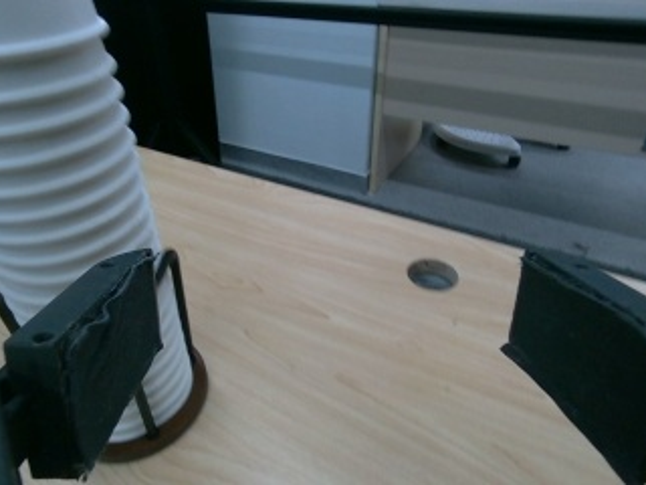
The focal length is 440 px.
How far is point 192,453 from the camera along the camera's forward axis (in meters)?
0.284

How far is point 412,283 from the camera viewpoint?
425 mm

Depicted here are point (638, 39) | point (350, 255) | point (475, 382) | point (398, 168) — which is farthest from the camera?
point (398, 168)

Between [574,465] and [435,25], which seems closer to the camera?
[574,465]

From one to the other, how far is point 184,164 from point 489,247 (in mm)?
427

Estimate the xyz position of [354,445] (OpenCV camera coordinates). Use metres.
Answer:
(0.020, 0.135, 0.293)

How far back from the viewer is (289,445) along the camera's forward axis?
0.292 meters

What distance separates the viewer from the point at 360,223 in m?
0.511

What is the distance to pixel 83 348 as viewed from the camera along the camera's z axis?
2.56 inches

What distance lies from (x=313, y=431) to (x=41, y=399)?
0.264 meters

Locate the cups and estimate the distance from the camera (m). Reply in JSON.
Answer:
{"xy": [29, 172], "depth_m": 0.175}

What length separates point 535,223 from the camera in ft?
5.390

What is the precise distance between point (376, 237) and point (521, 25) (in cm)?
87.3

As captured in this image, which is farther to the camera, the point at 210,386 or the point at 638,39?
the point at 638,39

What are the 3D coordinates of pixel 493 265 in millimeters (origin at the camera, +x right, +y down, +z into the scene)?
(170, 23, 449)

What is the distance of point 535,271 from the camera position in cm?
9.0

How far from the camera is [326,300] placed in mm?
406

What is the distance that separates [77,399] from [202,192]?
0.521 metres
